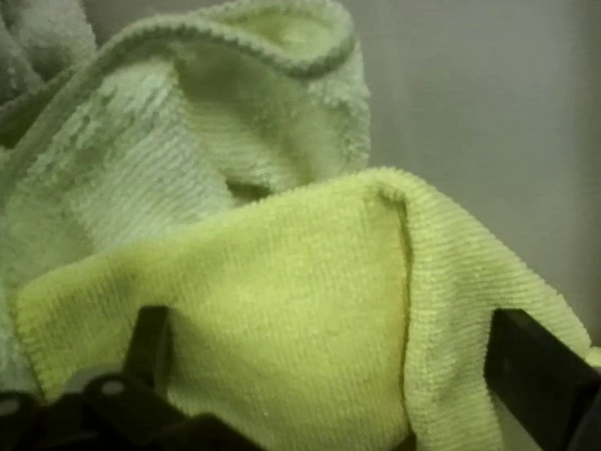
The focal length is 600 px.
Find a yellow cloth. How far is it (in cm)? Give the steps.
Pixel: (332, 289)
Endpoints: (16, 299), (583, 329)
Size in the image = √((583 - 16)² + (329 - 299)²) = 568 px
Real size ≈ 15.2 cm
Depth = focal length · real size / size in the image = 600 · 15.2 / 568 = 16.1 cm
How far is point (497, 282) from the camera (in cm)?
15.1
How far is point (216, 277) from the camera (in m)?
0.153
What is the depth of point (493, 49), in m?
0.161
